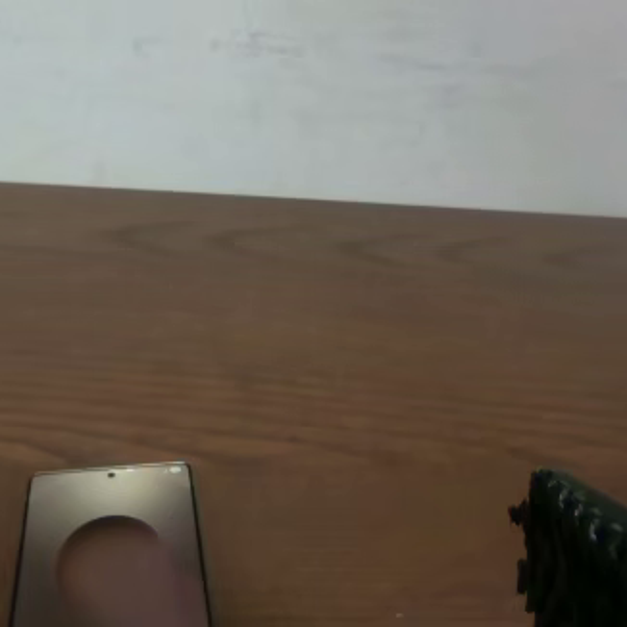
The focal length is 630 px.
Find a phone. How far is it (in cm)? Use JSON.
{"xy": [112, 558], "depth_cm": 26.8}
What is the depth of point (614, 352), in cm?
44.6
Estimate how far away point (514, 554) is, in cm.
29.2
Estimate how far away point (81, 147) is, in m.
0.589
